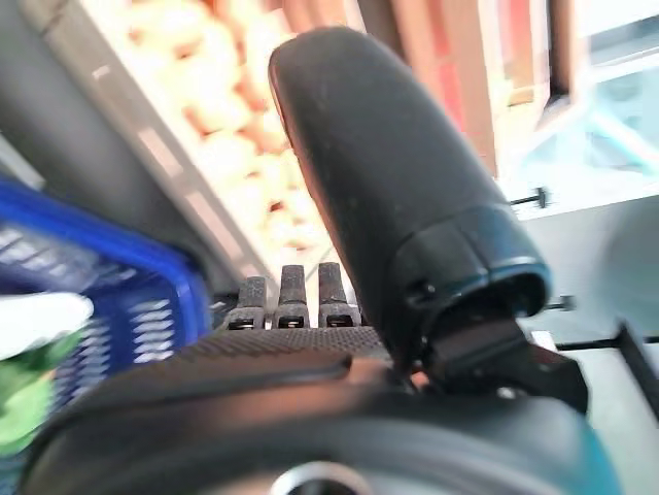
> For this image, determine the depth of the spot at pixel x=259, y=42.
Approx. 0.311 meters.
